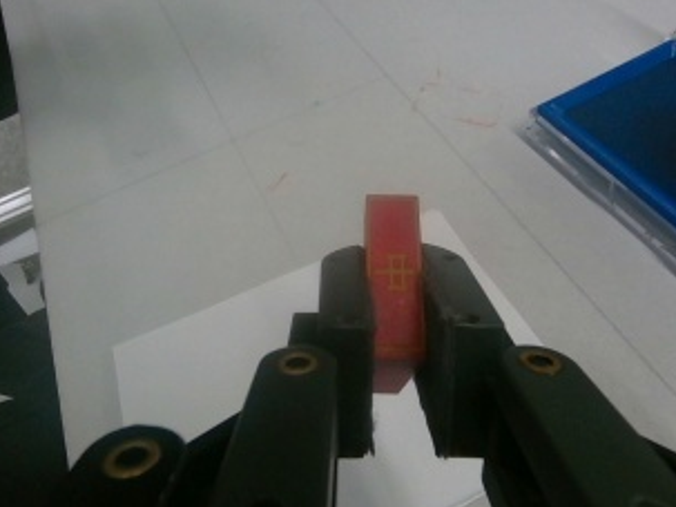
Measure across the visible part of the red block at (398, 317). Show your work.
Actual size ≈ 4.1 cm
Edge pixels: (389, 196), (403, 383)
Size in pixels = √((403 − 389)² + (383 − 196)²) = 188 px
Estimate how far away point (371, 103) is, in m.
0.258
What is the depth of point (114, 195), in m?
0.245
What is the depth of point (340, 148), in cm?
24.3
